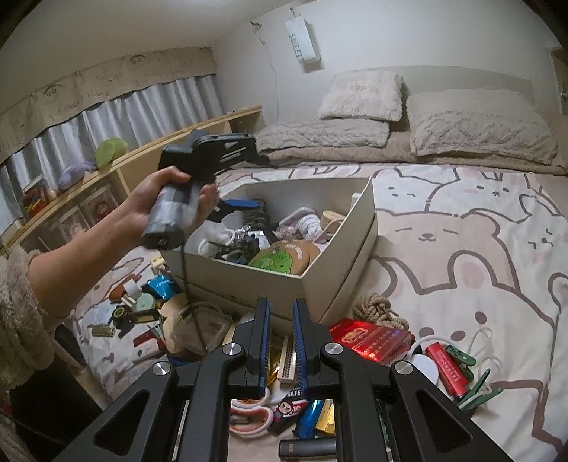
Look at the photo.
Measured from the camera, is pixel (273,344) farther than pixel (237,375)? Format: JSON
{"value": true}
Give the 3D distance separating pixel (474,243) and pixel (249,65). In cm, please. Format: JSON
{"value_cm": 158.5}
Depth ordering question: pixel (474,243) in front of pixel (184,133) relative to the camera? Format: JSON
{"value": true}
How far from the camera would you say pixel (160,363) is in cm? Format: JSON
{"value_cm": 6.2}
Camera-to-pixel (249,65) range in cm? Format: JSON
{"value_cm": 125.1}
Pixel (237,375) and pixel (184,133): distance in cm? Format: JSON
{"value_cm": 116.4}
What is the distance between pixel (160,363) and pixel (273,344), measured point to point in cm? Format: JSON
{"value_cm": 21.2}
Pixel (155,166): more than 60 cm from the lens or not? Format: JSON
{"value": true}
